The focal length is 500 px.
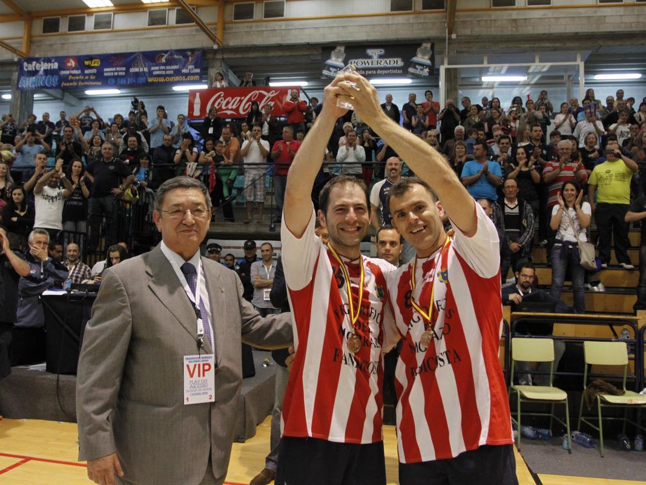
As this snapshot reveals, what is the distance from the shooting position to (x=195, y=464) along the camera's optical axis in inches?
74.3

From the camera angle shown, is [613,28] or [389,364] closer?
[389,364]

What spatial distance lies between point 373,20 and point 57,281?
12266 millimetres

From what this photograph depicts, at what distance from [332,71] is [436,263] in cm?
1378

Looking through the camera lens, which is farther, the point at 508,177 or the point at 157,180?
the point at 157,180

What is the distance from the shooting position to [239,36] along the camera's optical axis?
51.5 feet

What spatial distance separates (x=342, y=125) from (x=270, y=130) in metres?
1.67

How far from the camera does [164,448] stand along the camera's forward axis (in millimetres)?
1852

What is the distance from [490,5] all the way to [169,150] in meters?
10.2

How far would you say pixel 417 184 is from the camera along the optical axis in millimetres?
1849

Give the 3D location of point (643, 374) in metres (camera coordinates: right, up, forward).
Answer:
(3.61, -1.48, 5.57)

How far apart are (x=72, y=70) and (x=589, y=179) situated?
14679 mm

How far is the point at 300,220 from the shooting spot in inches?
67.6

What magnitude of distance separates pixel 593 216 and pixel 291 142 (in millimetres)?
5627

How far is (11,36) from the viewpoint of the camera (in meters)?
17.1

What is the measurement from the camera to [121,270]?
196 centimetres

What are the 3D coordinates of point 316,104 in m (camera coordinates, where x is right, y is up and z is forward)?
(-0.16, 3.46, 12.57)

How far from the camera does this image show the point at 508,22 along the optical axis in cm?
1429

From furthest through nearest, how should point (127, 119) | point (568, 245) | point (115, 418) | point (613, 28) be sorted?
point (127, 119) > point (613, 28) > point (568, 245) > point (115, 418)

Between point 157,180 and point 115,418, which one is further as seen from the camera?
point 157,180

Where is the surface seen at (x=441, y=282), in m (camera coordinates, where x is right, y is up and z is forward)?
(0.43, -0.14, 1.79)

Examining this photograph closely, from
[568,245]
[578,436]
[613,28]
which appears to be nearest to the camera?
[578,436]

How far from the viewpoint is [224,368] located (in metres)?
2.02
